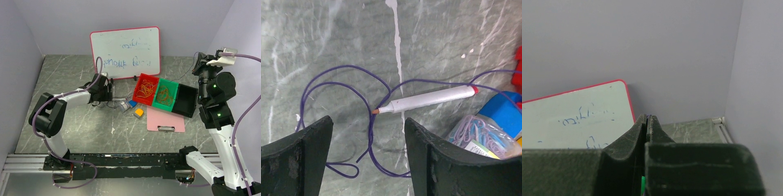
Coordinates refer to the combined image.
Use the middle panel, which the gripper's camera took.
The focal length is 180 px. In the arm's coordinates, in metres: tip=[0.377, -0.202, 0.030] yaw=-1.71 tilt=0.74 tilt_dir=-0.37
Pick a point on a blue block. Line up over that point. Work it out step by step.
Blue block: pixel (502, 112)
Where the gripper would land: (364, 112)
Offset right in the picture ≈ 0.140 m
Offset up in the picture ≈ -0.001 m
Picture right, in the arm's axes = (cos(yaw), sin(yaw)) = (cos(-1.71), sin(-1.71)) = (-0.139, -0.990)
Picture up, in the arm's axes = (-sin(yaw), cos(yaw)) = (0.990, -0.139)
Move = offset right * picture right + offset up * picture up = 0.140 * (-0.139, -0.990) + (-0.001) * (0.990, -0.139) = (-0.020, -0.138) m
Goal = tip + move = (0.377, -0.202) + (-0.020, -0.138) = (0.357, -0.340) m
Distance to move = sqrt((-0.020)^2 + (-0.138)^2) = 0.139 m
Lined up to begin with (within 0.02 m)? 0.139 >= 0.02, so no
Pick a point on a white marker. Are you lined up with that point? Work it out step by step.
White marker: pixel (431, 99)
Where the gripper would land: (364, 112)
Offset right in the picture ≈ 0.065 m
Offset up in the picture ≈ 0.013 m
Picture right, in the arm's axes = (cos(yaw), sin(yaw)) = (cos(-1.71), sin(-1.71)) = (-0.139, -0.990)
Picture up, in the arm's axes = (-sin(yaw), cos(yaw)) = (0.990, -0.139)
Move = offset right * picture right + offset up * picture up = 0.065 * (-0.139, -0.990) + 0.013 * (0.990, -0.139) = (0.004, -0.066) m
Goal = tip + move = (0.377, -0.202) + (0.004, -0.066) = (0.381, -0.268) m
Distance to move = sqrt(0.004^2 + (-0.066)^2) = 0.066 m
Lined up (within 0.02 m)? 0.066 >= 0.02, so no
